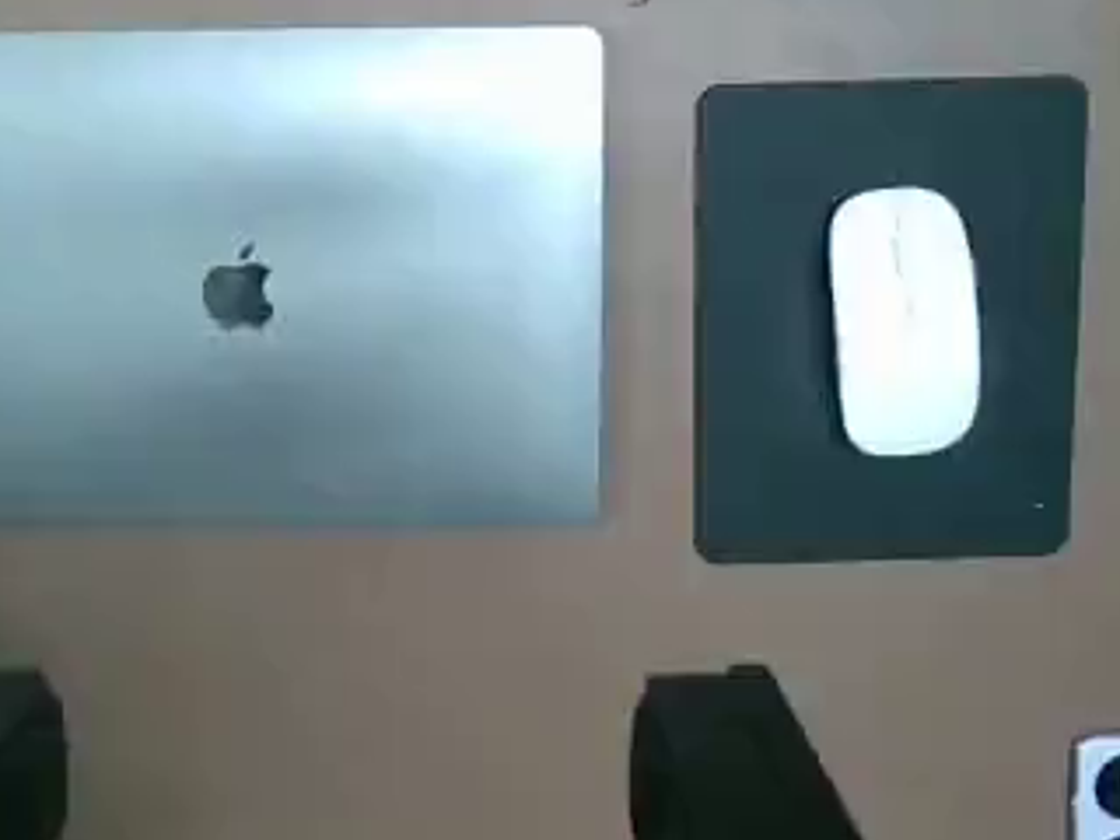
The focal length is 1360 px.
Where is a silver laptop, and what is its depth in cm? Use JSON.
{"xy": [211, 278], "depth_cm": 56.8}
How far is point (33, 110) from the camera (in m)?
0.557
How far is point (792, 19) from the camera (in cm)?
55.5
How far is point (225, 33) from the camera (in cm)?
55.4
